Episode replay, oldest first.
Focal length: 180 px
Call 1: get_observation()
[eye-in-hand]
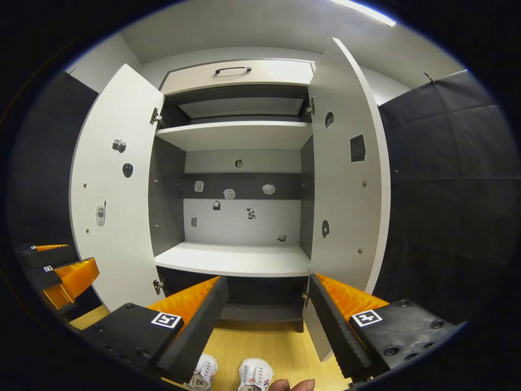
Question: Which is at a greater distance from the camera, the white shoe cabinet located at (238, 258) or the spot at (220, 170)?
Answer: spot at (220, 170)

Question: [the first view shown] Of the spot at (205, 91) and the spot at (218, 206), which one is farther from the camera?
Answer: spot at (218, 206)

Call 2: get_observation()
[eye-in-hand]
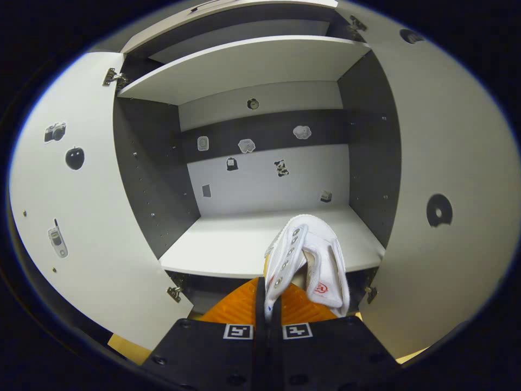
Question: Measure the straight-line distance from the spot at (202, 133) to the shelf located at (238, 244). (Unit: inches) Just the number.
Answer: 14.8

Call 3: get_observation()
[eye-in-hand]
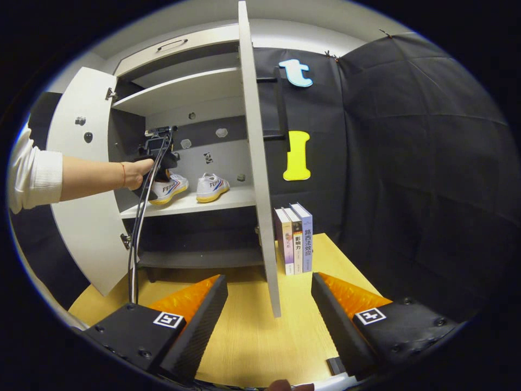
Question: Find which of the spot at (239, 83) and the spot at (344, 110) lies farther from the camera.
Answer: spot at (344, 110)

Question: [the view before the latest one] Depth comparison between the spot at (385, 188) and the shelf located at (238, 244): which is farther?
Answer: shelf located at (238, 244)

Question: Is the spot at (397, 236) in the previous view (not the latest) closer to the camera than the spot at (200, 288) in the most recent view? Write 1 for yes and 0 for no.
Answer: 0

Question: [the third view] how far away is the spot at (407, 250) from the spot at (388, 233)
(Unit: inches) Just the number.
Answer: 6.0

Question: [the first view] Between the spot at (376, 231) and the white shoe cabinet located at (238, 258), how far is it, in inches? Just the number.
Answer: 16.9

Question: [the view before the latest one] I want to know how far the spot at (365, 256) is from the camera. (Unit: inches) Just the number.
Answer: 10.2

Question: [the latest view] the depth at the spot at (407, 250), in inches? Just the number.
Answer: 21.4

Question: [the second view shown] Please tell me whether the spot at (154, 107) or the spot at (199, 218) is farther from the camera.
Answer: spot at (199, 218)

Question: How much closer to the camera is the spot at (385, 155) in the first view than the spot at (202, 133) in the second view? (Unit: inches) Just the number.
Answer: 12.8

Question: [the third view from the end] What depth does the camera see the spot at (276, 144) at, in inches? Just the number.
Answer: 24.7

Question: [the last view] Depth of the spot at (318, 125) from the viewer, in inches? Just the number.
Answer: 34.5

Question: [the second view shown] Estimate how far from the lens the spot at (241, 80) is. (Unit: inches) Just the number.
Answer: 13.9

